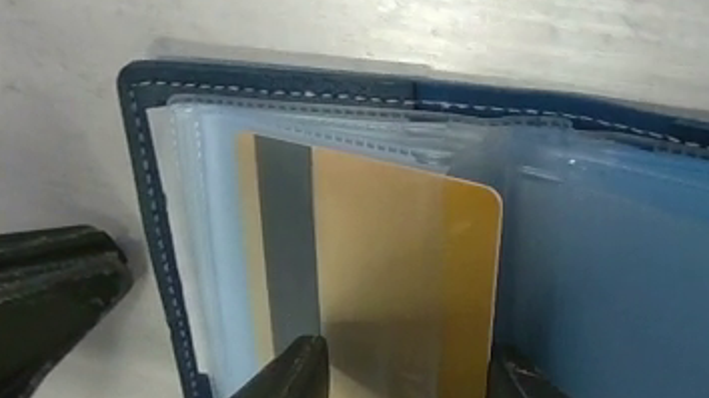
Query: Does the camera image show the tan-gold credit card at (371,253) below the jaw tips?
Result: no
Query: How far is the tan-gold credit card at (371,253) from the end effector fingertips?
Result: 24 mm
